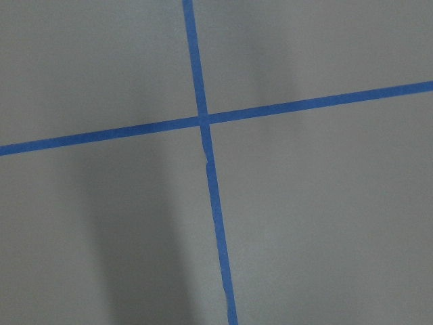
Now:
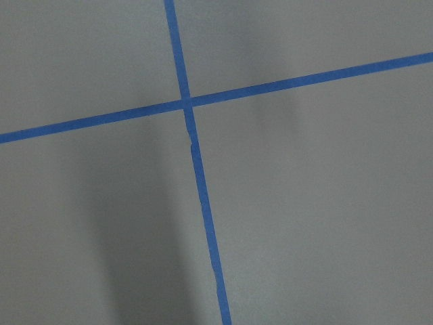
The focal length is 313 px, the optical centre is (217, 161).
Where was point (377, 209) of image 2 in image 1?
[392, 235]
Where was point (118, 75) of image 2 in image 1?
[133, 88]
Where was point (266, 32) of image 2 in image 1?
[289, 49]
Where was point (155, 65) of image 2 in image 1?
[173, 79]
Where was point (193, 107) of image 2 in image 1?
[210, 125]
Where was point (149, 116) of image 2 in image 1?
[164, 132]
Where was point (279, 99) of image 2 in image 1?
[299, 120]
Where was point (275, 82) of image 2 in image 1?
[295, 102]
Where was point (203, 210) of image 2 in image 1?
[216, 230]
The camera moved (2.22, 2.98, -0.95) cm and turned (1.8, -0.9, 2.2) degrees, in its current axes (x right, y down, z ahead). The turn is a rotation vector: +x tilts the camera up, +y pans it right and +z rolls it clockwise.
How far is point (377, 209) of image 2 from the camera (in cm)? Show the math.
In image 1: (392, 235)
Lens distortion: small
Corrected for the turn = (392, 235) rotated by (-1.8, 0.9, -2.2) degrees = (403, 239)
Parallax in y = 239 − 209 = 30 px
Pixels from centre = 239 − 161 = 78 px
Depth = (focal length × move down − pixels from centre × move ahead) ÷ parallax = (313 × 2.98 − 78 × (-0.95)) ÷ 30 = (932.74 − (-74.1)) ÷ 30 = 1006.84 ÷ 30 = 33.6 cm
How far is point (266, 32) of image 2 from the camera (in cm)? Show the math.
In image 1: (289, 49)
Lens distortion: small
Corrected for the turn = (289, 49) rotated by (-1.8, 0.9, -2.2) degrees = (289, 57)
Parallax in y = 57 − 32 = 25 px
Pixels from centre = 57 − 161 = -104 px
Depth = (focal length × move down − pixels from centre × move ahead) ÷ parallax = (313 × 2.98 − (-104) × (-0.95)) ÷ 25 = (932.74 − 98.8) ÷ 25 = 833.94 ÷ 25 = 33.4 cm
